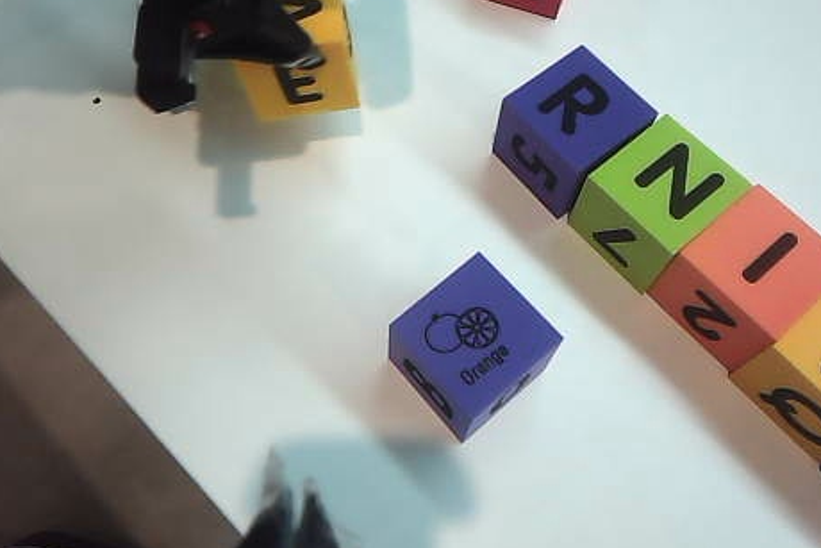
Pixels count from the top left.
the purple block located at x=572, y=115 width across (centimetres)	6.8
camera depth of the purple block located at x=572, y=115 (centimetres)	37.4
